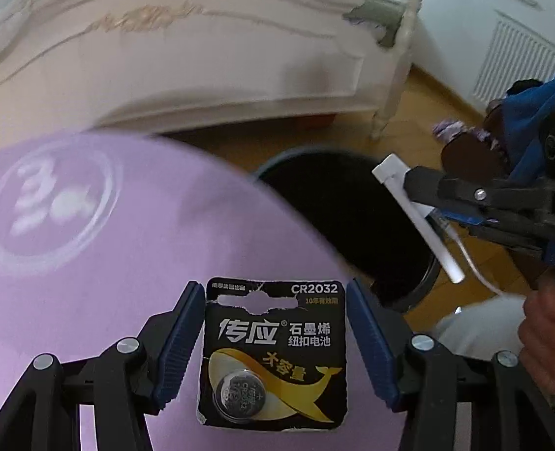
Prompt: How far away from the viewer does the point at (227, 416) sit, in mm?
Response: 96

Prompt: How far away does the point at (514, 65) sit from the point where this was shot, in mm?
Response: 1084

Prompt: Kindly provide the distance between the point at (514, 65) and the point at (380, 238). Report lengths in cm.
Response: 152.5

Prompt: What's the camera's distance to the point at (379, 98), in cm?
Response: 115.9

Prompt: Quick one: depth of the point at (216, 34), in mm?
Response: 754

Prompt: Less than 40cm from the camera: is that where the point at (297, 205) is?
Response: No

